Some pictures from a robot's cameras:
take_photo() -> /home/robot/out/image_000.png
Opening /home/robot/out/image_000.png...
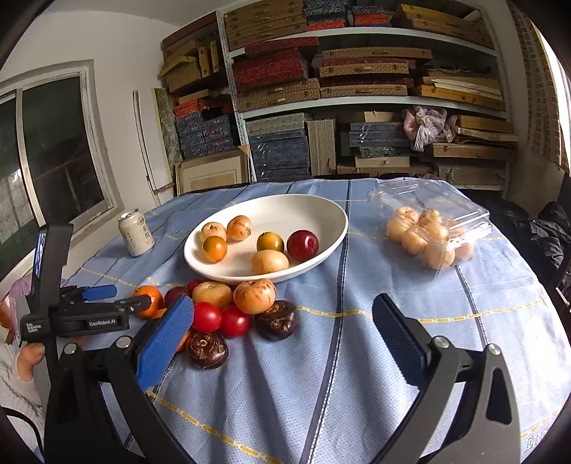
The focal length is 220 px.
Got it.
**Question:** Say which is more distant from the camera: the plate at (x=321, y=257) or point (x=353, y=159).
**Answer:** point (x=353, y=159)

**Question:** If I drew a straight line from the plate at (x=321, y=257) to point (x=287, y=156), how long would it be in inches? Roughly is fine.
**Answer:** 49

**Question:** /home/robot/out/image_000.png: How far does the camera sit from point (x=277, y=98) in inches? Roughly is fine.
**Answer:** 46

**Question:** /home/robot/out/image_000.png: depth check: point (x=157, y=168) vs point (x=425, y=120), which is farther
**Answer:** point (x=157, y=168)

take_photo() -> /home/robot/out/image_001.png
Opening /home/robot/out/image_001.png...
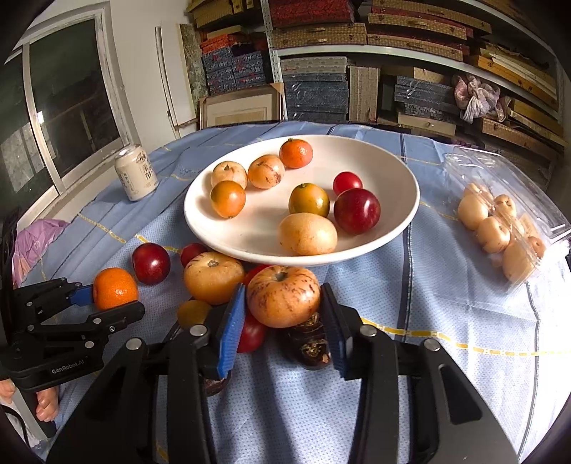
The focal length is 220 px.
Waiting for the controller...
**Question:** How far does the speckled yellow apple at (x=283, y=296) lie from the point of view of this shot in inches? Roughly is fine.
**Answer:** 4

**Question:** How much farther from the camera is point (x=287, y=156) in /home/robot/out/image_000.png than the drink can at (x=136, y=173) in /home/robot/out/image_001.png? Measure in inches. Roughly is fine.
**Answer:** 43

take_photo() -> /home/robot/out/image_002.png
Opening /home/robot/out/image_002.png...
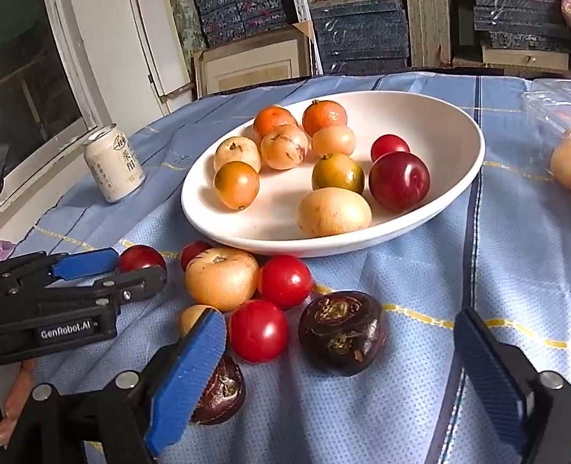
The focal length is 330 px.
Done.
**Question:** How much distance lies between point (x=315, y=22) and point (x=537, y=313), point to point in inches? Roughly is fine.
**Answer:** 55

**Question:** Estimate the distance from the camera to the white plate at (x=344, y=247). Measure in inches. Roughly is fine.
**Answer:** 7

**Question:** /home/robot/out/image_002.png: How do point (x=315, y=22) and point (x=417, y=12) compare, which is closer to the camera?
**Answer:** point (x=417, y=12)

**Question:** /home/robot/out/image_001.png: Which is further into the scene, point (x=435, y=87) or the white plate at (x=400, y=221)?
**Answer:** point (x=435, y=87)

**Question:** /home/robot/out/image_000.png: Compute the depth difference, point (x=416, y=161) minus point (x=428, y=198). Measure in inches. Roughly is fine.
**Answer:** 32

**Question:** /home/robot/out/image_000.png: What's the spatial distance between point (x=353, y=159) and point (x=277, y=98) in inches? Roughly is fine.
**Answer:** 25

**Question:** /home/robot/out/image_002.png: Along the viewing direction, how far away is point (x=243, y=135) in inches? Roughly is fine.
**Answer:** 14

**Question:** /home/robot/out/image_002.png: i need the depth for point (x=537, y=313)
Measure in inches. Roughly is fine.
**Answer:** 5

